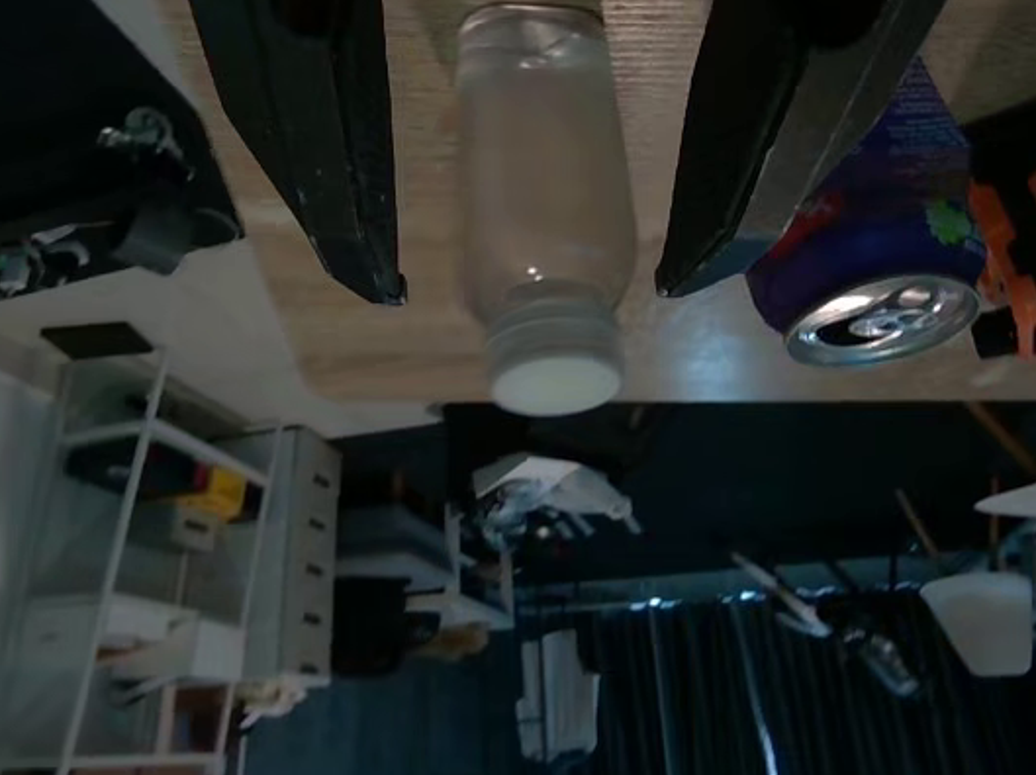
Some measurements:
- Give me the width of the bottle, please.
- approx. 4.1 cm
